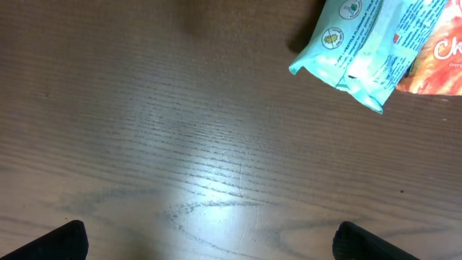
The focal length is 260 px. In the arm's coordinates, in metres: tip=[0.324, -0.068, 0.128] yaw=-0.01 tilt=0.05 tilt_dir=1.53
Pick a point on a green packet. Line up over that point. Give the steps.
Green packet: at (372, 33)
Where the gripper would land: (206, 117)
Gap right in the image: about 0.103 m
Gap up in the image: about 0.069 m
Image right, in the arm's axes = (cos(yaw), sin(yaw)) = (cos(-0.01), sin(-0.01)) = (1.000, -0.010)
Image up, in the arm's axes = (-sin(yaw), cos(yaw)) = (0.010, 1.000)
Move = gap right * image right + gap up * image up = 0.103 * (1.000, -0.010) + 0.069 * (0.010, 1.000) = (0.104, 0.068) m
Goal = tip + move = (0.324, -0.068) + (0.104, 0.068) = (0.428, 0.000) m
Length of the move = sqrt(0.104^2 + 0.068^2) = 0.124 m
Lined up before the move (within 0.02 m)? 0.124 >= 0.02, so no
